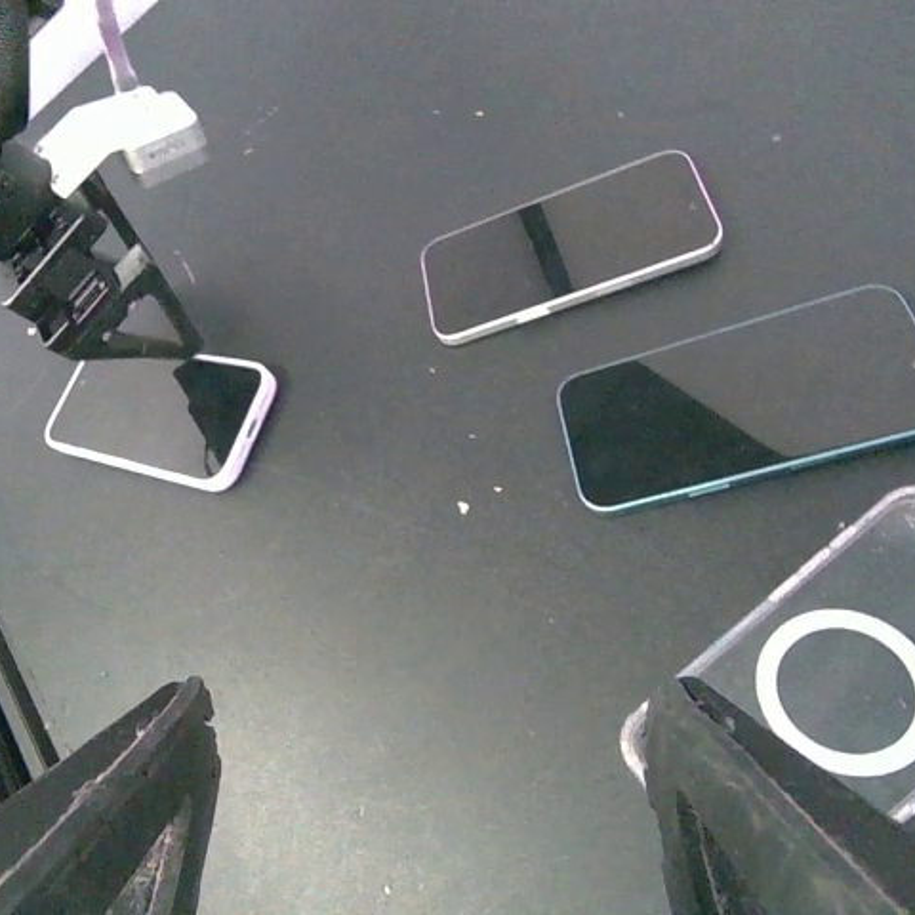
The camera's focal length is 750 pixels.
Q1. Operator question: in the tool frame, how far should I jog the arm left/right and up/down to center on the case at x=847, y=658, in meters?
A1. right by 0.151, then down by 0.108

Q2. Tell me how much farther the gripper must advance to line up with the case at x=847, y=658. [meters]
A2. 0.138

